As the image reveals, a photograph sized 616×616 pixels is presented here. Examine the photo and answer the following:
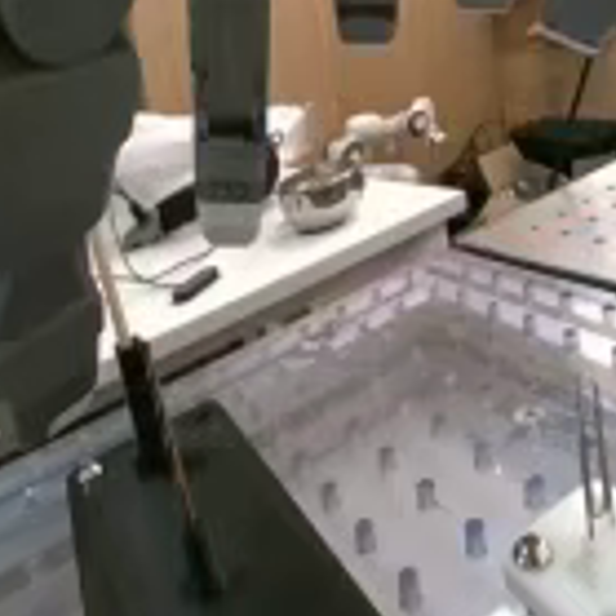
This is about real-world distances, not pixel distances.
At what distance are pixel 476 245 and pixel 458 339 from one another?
0.114 m

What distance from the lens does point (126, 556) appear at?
8.22 inches

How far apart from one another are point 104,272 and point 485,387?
0.158 metres

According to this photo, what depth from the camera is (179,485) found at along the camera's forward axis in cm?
18.3

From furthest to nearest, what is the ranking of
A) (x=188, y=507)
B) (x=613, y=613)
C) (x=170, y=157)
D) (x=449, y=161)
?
(x=449, y=161), (x=170, y=157), (x=188, y=507), (x=613, y=613)

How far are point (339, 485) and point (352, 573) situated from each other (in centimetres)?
4.0

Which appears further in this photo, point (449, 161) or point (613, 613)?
point (449, 161)

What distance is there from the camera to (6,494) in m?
0.285

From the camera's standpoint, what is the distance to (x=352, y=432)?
253mm

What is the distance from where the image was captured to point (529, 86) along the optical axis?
10.242 feet

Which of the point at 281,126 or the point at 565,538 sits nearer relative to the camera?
the point at 565,538

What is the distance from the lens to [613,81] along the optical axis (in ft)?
8.997

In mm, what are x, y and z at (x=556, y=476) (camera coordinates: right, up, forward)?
(81, -41, 199)

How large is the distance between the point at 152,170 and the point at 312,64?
6.155 feet

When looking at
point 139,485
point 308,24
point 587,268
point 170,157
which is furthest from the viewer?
point 308,24

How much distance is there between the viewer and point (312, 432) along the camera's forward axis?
261 mm

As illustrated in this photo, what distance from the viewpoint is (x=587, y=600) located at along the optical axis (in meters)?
0.148

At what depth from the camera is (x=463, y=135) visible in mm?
3265

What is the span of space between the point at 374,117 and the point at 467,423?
8.409 ft

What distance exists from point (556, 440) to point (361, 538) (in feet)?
0.243

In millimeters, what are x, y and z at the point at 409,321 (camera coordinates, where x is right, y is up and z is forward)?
(55, -5, 328)

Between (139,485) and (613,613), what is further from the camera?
(139,485)

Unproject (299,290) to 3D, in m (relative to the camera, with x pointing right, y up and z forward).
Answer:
(-0.010, 0.016, 0.676)
